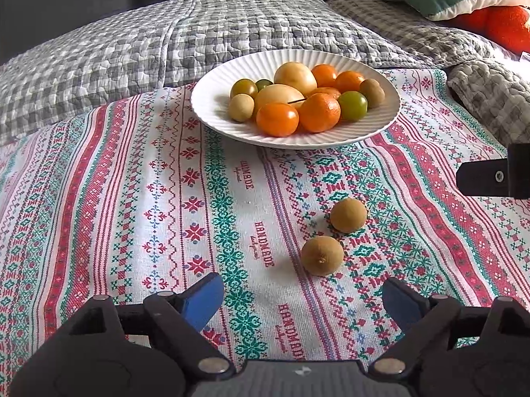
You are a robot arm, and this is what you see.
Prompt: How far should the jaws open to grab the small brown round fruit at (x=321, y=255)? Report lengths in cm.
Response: ~3 centimeters

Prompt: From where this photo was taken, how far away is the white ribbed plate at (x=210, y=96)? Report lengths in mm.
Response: ~278 millimeters

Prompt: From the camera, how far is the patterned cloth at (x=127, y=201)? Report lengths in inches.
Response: ~9 inches

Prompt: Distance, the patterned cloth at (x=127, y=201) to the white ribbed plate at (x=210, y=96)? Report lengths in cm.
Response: ~13 centimeters

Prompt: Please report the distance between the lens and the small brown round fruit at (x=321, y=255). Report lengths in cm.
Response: ~18 centimeters

